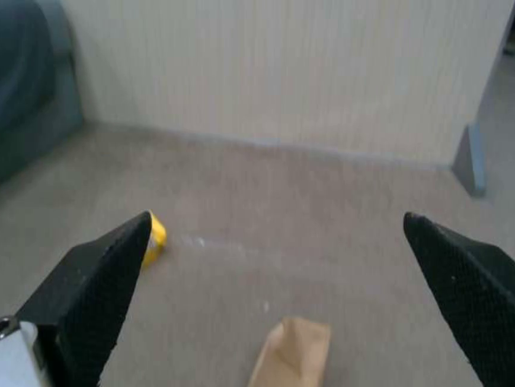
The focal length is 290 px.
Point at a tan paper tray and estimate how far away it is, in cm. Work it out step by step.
Position in the image: (293, 362)
Edges: (258, 357), (324, 372)
Span in the image = sqrt((324 - 258)**2 + (372 - 357)**2) = 68 px
Actual span ~ 9.1 cm
Depth = focal length * actual span / span in the image = 290 * 9.1 / 68 = 38.8 cm
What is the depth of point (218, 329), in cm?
46.1
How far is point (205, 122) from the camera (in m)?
0.956
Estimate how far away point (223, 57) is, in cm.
85.7
